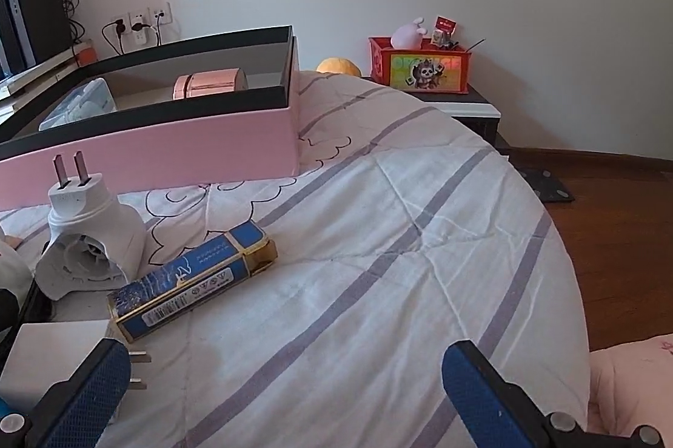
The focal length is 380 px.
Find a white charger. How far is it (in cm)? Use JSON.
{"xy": [60, 363], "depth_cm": 11.9}
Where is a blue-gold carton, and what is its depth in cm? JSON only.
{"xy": [194, 281], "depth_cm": 15.6}
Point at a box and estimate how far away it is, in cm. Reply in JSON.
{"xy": [145, 151], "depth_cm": 22.5}
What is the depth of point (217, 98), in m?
0.205
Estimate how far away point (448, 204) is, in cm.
19.1
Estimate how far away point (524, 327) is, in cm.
12.6
